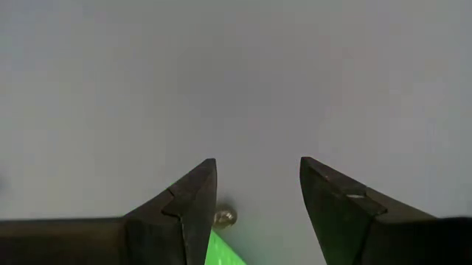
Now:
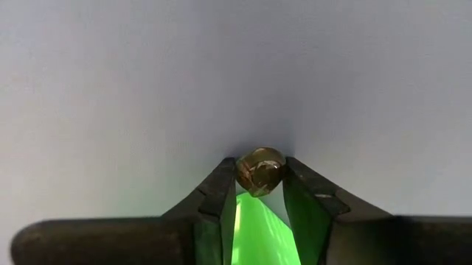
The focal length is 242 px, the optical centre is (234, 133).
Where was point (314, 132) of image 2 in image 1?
[250, 190]
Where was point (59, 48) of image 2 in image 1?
[131, 146]
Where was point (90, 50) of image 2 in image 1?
[145, 147]
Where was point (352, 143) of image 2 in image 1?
[271, 197]
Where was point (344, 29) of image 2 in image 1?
[256, 143]
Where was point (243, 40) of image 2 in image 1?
[213, 146]
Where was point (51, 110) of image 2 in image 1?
[115, 174]
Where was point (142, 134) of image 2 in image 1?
[159, 189]
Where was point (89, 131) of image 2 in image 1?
[131, 187]
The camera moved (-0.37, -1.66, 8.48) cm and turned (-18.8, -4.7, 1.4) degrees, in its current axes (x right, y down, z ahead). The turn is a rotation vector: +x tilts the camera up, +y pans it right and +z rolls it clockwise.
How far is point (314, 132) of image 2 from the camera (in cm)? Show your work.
Match in image 1: (250, 190)
Lens distortion: small
With the camera's turn undone = (250, 190) rotated by (18.8, 4.7, -1.4) degrees = (270, 109)
Shift in x = 270 - 314 = -44 px
Pixels from centre = 270 - 234 = 36 px
Depth = (focal length · move right - pixels from centre · move ahead) / shift = (242 · (-0.37) - 36 · 8.48) / (-44) = (-89.54 - 305.28) / (-44) = -394.82 / (-44) = 9.0 cm
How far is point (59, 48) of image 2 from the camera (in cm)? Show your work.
Match in image 1: (131, 146)
Lens distortion: small
With the camera's turn undone = (131, 146) rotated by (18.8, 4.7, -1.4) degrees = (150, 68)
Shift in x = 150 - 59 = 91 px
Pixels from centre = 150 - 234 = -84 px
Depth = (focal length · move right - pixels from centre · move ahead) / shift = (242 · (-0.37) - (-84) · 8.48) / 91 = (-89.54 - (-712.32)) / 91 = 622.78 / 91 = 6.8 cm
